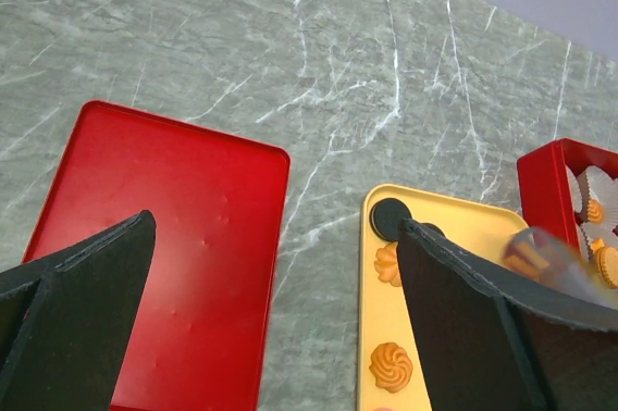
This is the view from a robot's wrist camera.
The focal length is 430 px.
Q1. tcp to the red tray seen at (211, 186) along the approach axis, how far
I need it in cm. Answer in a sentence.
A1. To be level with the red tray seen at (211, 186), the gripper must still advance 16.5 cm.

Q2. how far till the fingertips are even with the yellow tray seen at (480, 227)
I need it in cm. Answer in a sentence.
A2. Only counting the approach direction, the yellow tray seen at (480, 227) is forward of the fingertip plane by 18.4 cm.

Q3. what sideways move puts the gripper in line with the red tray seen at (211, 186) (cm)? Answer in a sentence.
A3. The arm's lateral step to align the jaws with the red tray seen at (211, 186) is 7.1 cm to the left.

